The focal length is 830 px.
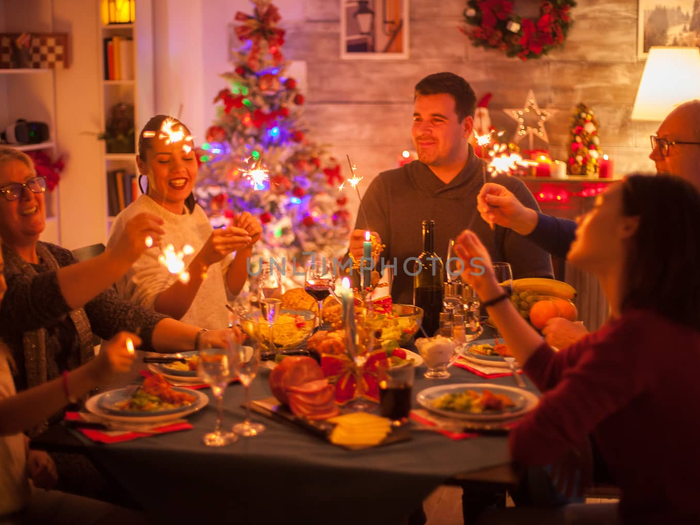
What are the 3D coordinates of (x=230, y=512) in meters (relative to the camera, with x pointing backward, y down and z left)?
(-1.72, 0.52, 0.25)

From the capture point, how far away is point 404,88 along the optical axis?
609 cm

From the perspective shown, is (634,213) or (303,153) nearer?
(634,213)

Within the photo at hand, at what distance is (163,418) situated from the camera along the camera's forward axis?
1.87 m

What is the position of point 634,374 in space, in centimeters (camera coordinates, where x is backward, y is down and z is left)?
(-154, 21, -53)

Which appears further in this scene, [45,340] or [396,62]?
[396,62]

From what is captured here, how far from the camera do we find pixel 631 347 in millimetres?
1552

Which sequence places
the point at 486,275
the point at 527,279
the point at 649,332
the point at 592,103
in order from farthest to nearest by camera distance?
the point at 592,103
the point at 527,279
the point at 486,275
the point at 649,332

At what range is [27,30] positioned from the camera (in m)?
5.75

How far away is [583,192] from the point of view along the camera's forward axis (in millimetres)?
5347

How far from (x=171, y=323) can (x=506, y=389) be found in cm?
104

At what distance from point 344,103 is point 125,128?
159 cm

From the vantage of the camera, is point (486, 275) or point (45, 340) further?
point (45, 340)

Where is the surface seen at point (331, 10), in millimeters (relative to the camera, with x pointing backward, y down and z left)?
(-6108, -1864, 133)

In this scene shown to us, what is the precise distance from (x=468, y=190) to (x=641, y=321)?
203 centimetres

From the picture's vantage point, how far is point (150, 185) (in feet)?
10.2

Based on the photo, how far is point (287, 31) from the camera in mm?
6172

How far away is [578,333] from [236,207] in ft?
12.6

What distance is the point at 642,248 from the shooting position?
161cm

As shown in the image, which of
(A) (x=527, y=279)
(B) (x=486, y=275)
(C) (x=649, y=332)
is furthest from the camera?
(A) (x=527, y=279)

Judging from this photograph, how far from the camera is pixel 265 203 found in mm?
5804

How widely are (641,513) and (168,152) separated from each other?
209 cm

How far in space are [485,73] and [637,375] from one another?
184 inches
